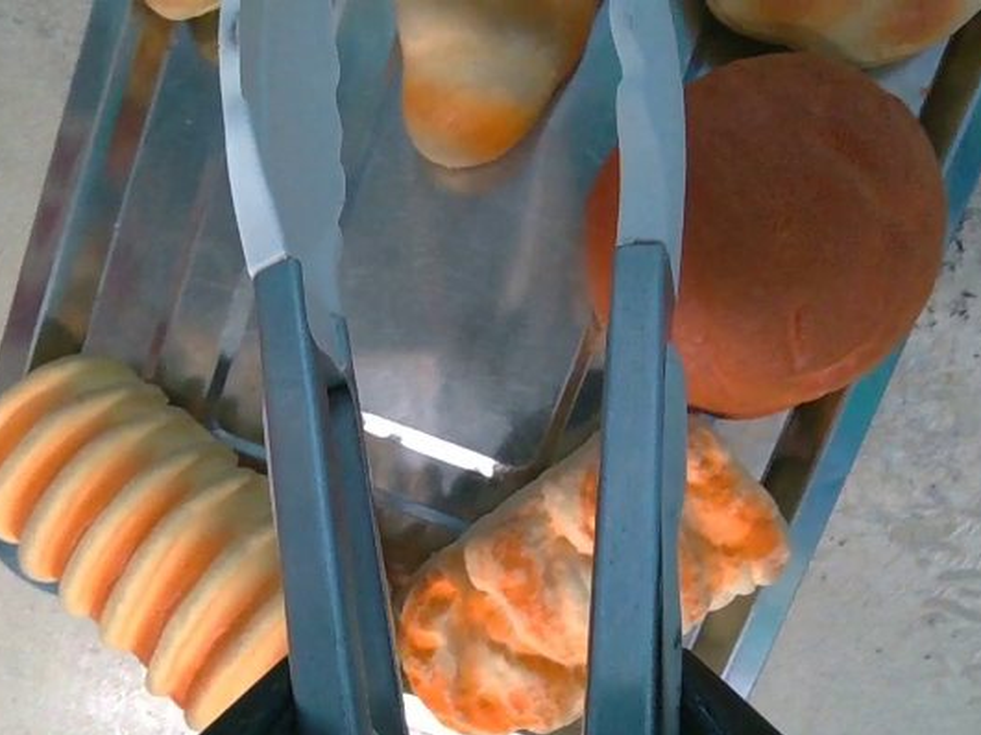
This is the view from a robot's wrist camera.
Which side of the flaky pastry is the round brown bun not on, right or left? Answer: Left
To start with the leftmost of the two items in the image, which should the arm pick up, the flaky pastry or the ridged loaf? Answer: The ridged loaf
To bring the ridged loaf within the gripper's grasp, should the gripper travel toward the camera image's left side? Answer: Yes
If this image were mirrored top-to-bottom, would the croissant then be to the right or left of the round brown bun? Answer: Left
